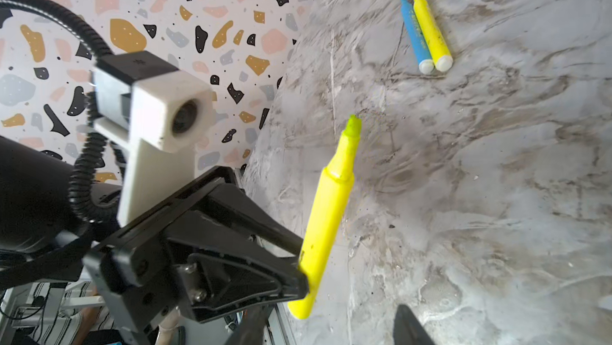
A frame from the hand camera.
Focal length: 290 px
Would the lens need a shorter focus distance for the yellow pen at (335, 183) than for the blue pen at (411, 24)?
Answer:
yes
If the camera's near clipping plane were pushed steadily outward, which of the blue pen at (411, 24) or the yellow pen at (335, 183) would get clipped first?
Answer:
the yellow pen
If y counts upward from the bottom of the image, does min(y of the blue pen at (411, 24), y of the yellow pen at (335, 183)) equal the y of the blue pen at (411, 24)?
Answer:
no
